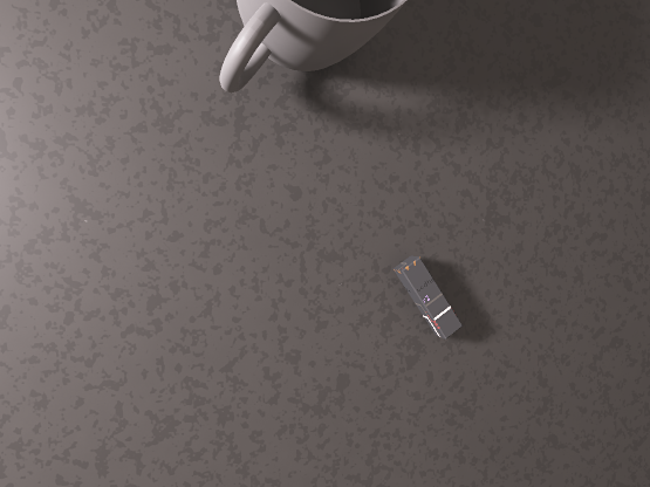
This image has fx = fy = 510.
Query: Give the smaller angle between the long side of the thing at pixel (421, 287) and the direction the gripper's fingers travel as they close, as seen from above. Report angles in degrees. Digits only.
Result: 56
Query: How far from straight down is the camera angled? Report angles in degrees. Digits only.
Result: 13
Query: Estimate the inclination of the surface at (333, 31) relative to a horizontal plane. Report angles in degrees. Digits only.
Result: 89
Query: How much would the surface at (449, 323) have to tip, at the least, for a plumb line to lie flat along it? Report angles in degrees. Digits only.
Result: 90
